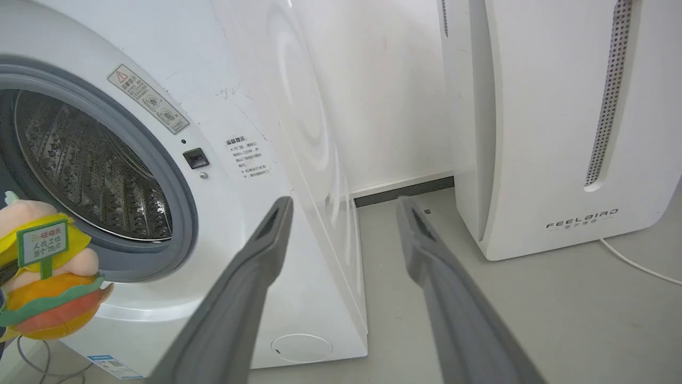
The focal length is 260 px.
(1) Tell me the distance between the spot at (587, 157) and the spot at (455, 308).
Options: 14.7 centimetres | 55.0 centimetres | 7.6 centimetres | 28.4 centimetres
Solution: 55.0 centimetres
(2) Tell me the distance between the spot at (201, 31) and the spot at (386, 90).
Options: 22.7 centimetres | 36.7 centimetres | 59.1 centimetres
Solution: 59.1 centimetres
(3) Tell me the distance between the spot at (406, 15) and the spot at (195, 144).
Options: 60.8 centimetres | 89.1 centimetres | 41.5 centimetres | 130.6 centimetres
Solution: 60.8 centimetres
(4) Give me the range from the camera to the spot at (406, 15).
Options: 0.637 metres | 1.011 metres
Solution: 0.637 metres
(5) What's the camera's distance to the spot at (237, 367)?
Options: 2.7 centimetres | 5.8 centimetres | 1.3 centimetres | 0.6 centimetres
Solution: 5.8 centimetres
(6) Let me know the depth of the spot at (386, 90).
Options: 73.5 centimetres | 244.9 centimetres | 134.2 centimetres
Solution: 73.5 centimetres
